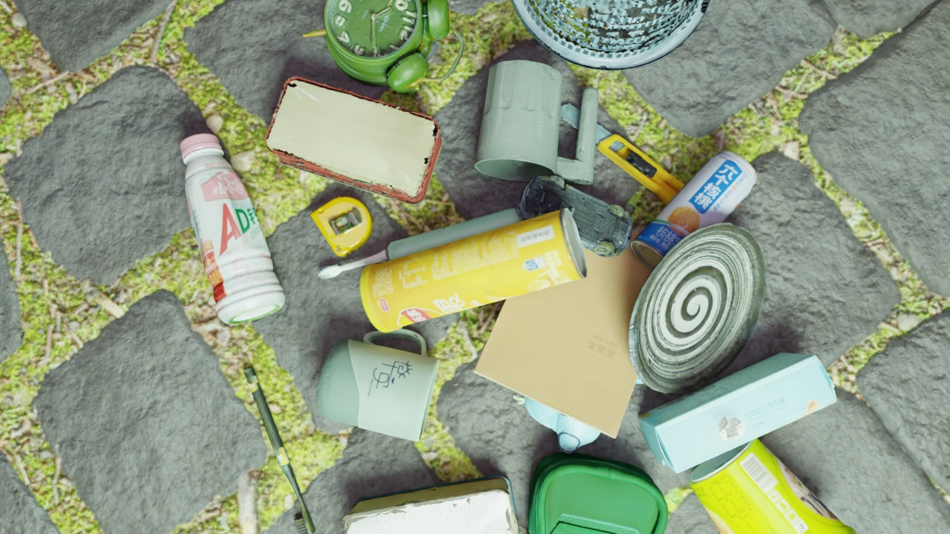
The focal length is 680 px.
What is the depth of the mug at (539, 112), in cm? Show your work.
Edges: (528, 60), (528, 181)
Actual size across the line of sight: about 12.4 cm
Apparent size = 181 - 60 = 121 px
Depth = focal length * actual size / apparent size = 680 * 12.4 / 121 = 69.7 cm
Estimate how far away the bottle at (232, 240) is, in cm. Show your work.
Edges: (201, 133), (255, 320)
Actual size across the line of sight: about 20.2 cm
Apparent size = sqrt((255 - 201)^2 + (320 - 133)^2) = 195 px
Depth = focal length * actual size / apparent size = 680 * 20.2 / 195 = 70.4 cm
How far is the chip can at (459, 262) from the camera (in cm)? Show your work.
Edges: (361, 302), (581, 241)
Actual size across the line of sight: about 22.1 cm
Apparent size = sqrt((581 - 361)^2 + (302 - 241)^2) = 228 px
Depth = focal length * actual size / apparent size = 680 * 22.1 / 228 = 65.9 cm
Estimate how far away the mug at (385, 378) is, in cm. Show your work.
Edges: (322, 365), (433, 392)
Actual size across the line of sight: about 11.4 cm
Apparent size = sqrt((433 - 322)^2 + (392 - 365)^2) = 114 px
Depth = focal length * actual size / apparent size = 680 * 11.4 / 114 = 68.0 cm
